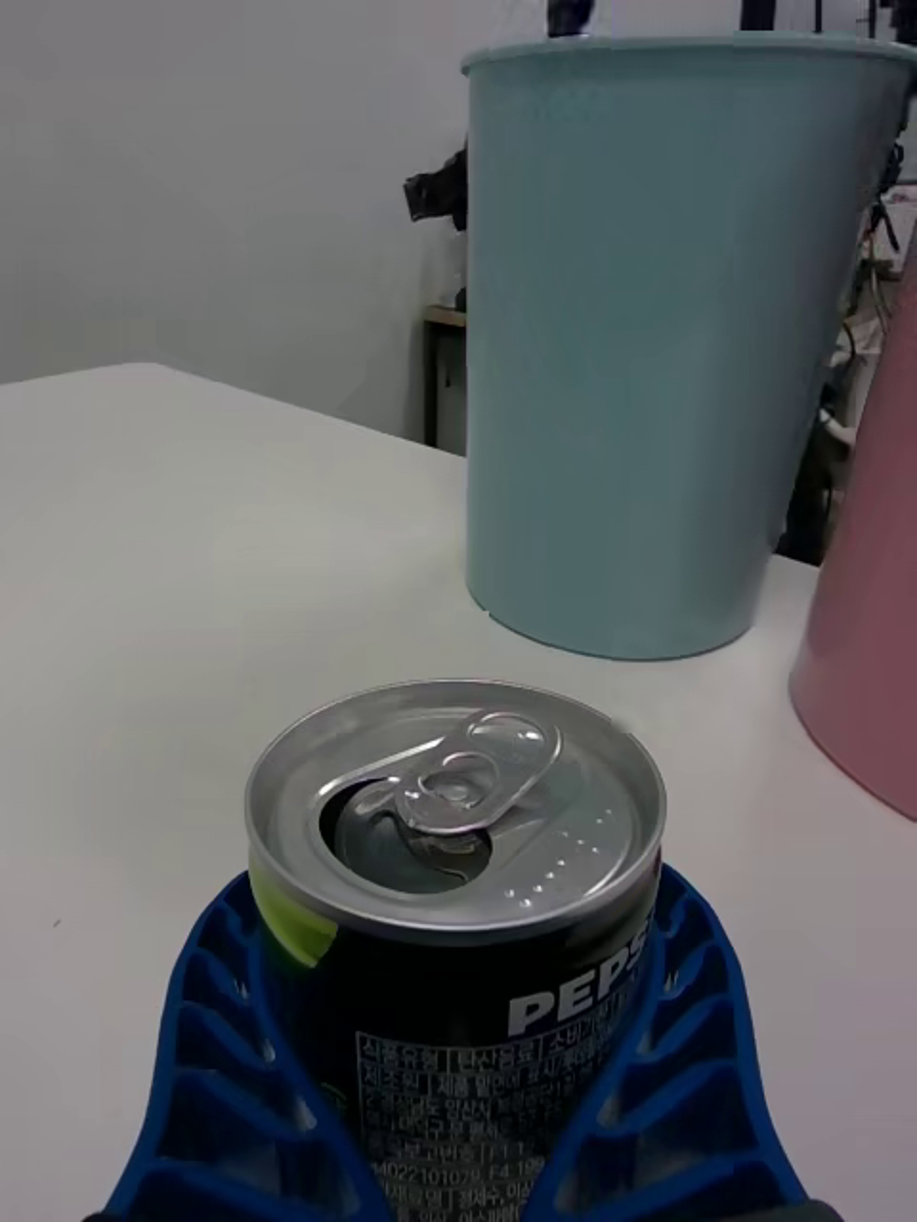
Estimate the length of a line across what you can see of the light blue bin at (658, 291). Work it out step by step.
True size ≈ 22.0 cm
Opposite edges: (691, 41), (693, 652)
Size in pixels = √((693 − 691)² + (652 − 41)²) = 611 px
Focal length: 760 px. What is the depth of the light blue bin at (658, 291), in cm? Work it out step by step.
Distance = focal length × true size / size in pixels = 760 × 22.0 / 611 = 27.4 cm
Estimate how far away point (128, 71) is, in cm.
115.8
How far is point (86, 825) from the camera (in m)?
0.246
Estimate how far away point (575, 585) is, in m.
0.320
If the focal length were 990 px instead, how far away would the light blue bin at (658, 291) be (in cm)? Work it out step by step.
Distance = focal length × true size / size in pixels = 990 × 22.0 / 611 = 35.6 cm
